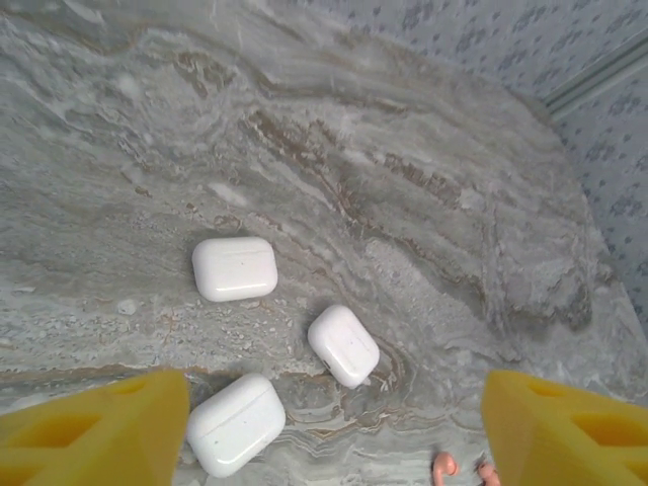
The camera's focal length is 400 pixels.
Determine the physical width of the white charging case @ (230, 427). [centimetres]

Around 5.7 cm, I'd say.

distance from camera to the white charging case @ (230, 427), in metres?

Roughly 0.235 m.

